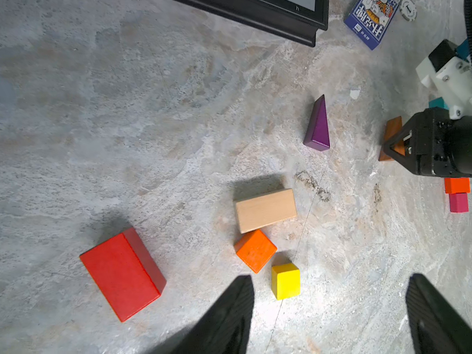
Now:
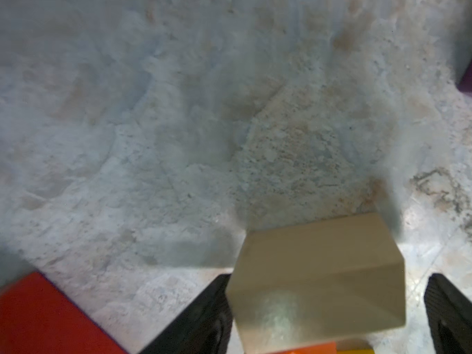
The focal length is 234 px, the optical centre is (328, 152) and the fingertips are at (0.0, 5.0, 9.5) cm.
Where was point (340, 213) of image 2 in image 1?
[270, 190]
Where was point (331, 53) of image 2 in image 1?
[263, 134]
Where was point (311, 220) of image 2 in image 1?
[258, 193]
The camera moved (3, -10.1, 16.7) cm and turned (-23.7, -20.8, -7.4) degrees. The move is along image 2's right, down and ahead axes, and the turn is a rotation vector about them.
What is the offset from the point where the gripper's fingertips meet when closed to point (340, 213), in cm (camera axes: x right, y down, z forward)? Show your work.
Match in image 1: (270, 190)
Lens distortion: small
Without the rotation = (270, 190) rotated by (23.7, 20.8, 7.4) degrees = (359, 89)
Disparity in y = 89 - 213 = -124 px
Pixels from centre = 89 - 152 = -63 px
Depth = (focal length · move down - pixels from centre · move ahead) / disparity = (234 · (-10.1) - (-63) · 16.7) / (-124) = (-2363.4 - (-1052.1)) / (-124) = -1311.3 / (-124) = 10.6 cm
Right of the camera ≈ 0.6 cm
Down from the camera ≈ 2.6 cm
Offset = (right, down, depth) - fingertips = (0.6, 2.6, 10.6) - (0.0, 5.0, 9.5) = (0.6, -2.4, 1.1) cm
Is that point where the fingertips would close? no
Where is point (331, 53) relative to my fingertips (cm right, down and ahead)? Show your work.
Match in image 1: (263, 134)
Lens distortion: small
Without the rotation = (263, 134) rotated by (23.7, 20.8, 7.4) degrees = (358, 25)
Disparity in y = 25 - 53 = -28 px
Pixels from centre = 25 - 152 = -127 px
Depth = (focal length · move down - pixels from centre · move ahead) / disparity = (234 · (-10.1) - (-127) · 16.7) / (-28) = (-2363.4 - (-2120.9)) / (-28) = -242.5 / (-28) = 8.7 cm
Right of the camera ≈ 0.1 cm
Down from the camera ≈ -3.5 cm
Offset = (right, down, depth) - fingertips = (0.1, -3.5, 8.7) - (0.0, 5.0, 9.5) = (0.1, -8.5, -0.8) cm
Is that point where the fingertips would close? no
